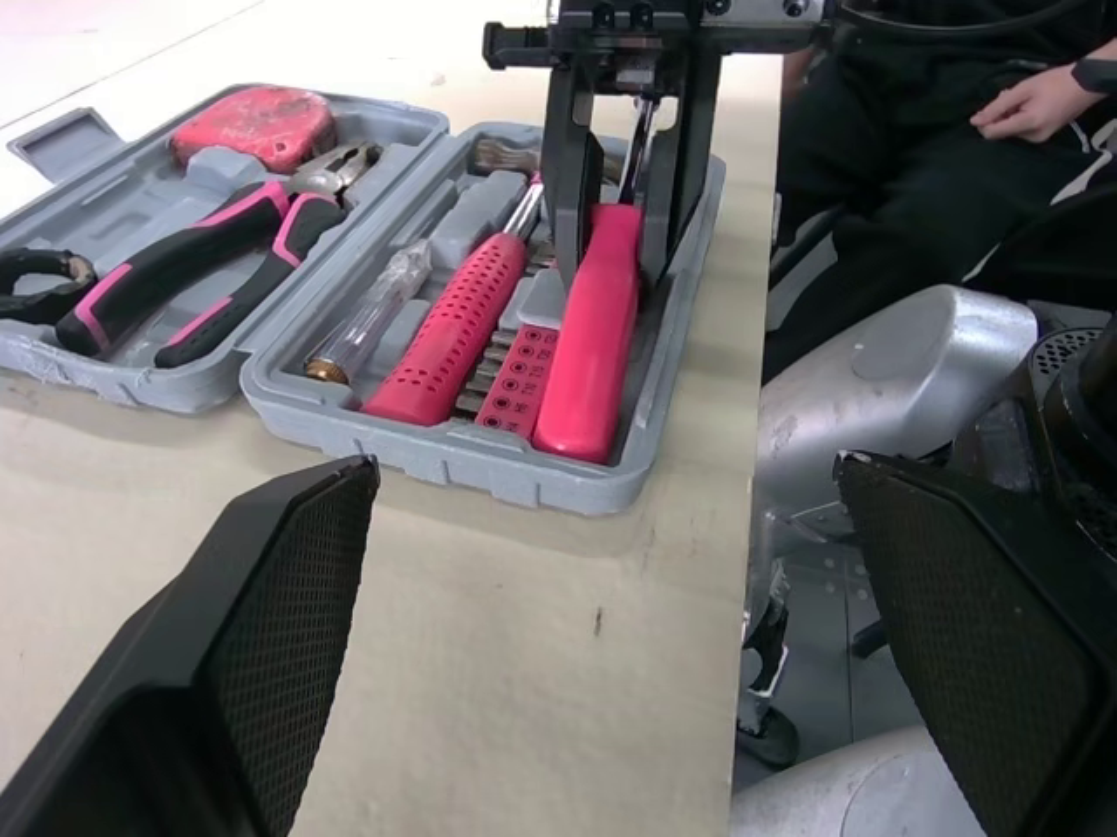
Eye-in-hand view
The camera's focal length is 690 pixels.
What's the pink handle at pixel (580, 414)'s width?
approximately 2.1 cm

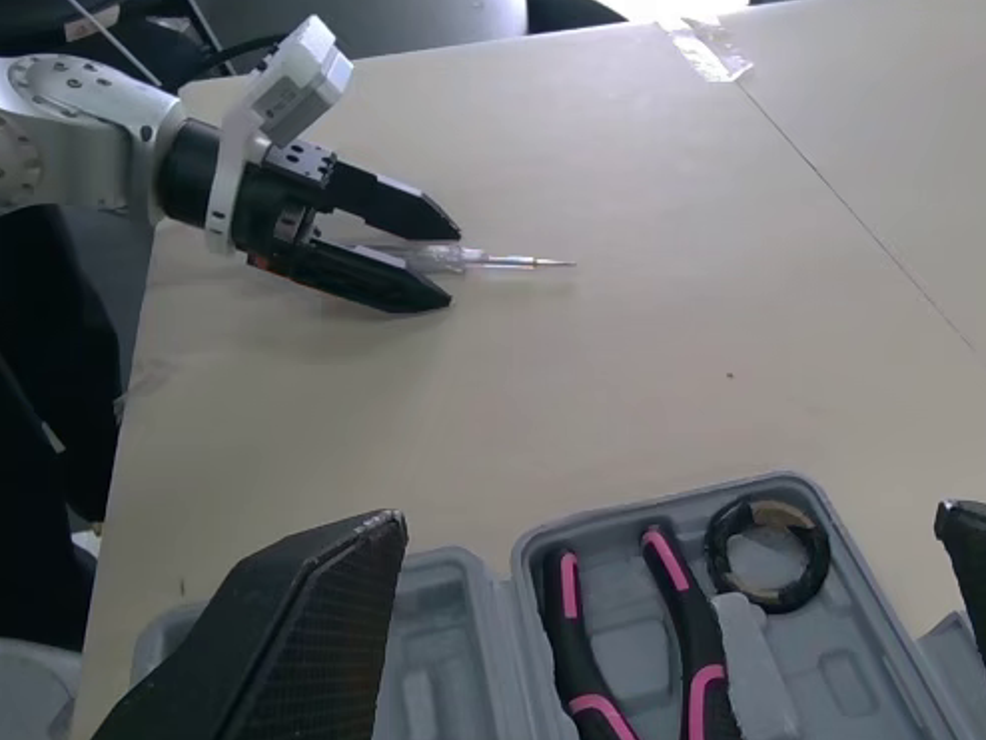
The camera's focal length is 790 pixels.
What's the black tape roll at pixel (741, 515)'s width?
approximately 4.5 cm

